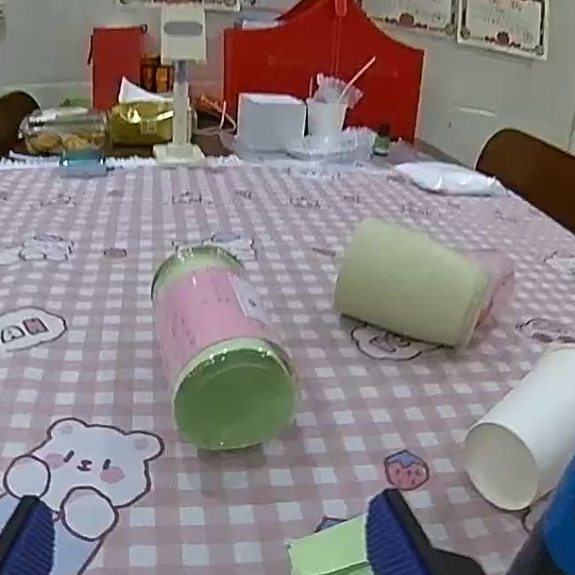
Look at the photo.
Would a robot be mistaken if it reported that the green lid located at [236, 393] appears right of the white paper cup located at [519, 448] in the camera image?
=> yes
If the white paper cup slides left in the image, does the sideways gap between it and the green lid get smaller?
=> yes
